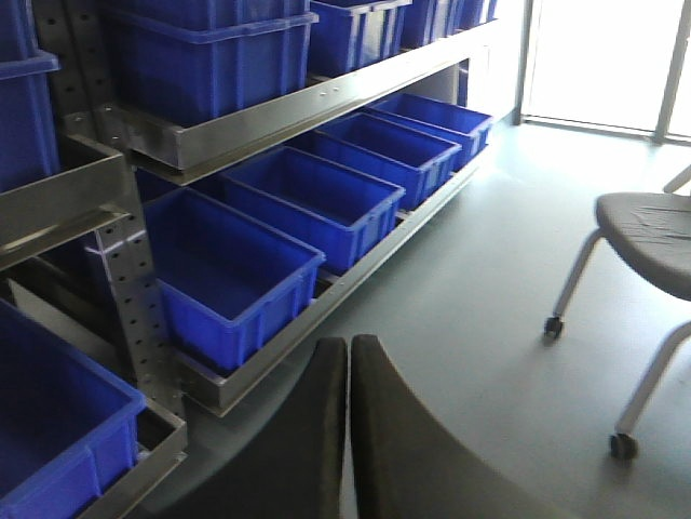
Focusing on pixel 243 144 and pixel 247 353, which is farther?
pixel 247 353

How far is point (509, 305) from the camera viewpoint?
1.75 meters

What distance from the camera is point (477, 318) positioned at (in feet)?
5.54

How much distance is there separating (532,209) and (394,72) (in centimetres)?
120.1

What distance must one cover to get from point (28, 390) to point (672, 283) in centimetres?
128.5

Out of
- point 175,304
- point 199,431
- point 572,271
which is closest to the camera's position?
point 175,304

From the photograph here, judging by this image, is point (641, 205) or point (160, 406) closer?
point (160, 406)

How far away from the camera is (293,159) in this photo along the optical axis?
1.85 m

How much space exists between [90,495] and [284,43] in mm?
844

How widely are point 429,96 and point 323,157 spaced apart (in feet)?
2.77

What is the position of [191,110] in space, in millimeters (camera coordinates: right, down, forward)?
(-257, -221, 905)

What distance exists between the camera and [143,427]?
104.7cm

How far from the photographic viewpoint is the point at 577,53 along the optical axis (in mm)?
3319

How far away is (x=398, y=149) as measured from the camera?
7.078 ft

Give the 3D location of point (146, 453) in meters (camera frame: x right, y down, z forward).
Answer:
(-0.357, 0.382, 0.971)

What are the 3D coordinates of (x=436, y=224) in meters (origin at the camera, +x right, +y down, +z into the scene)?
(0.399, -0.076, 2.301)

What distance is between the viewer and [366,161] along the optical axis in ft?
6.25

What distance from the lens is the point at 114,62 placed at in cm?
94.4

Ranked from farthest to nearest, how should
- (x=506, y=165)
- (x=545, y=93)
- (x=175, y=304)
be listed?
(x=545, y=93), (x=506, y=165), (x=175, y=304)

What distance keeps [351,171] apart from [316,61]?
53.8cm

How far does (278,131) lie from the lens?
3.572ft

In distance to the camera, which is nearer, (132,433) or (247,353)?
(132,433)

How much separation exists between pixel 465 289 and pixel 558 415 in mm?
596
